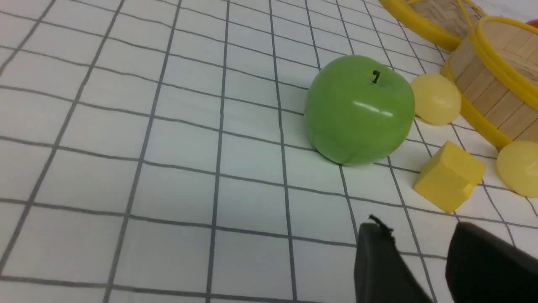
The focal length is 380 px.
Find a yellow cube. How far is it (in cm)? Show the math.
Pixel: (449, 176)
Endpoints: (432, 202), (467, 152)
Size in the image = √((467 - 432)² + (202 - 152)²) = 61 px
Actual size ≈ 4.7 cm
Depth = focal length × actual size / size in the image = 380 × 4.7 / 61 = 29.3 cm
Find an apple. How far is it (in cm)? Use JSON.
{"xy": [359, 109], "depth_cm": 24.9}
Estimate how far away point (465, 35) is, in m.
0.519
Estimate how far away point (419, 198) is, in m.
0.299
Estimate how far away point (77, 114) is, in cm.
24.3
